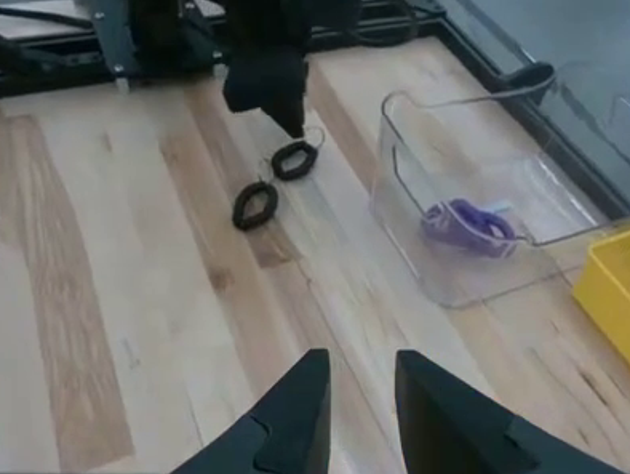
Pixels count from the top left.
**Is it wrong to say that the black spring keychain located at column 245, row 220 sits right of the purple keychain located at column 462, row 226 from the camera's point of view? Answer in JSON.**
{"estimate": "yes"}

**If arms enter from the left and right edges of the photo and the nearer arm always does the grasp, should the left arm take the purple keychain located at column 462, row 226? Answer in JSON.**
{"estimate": "no"}

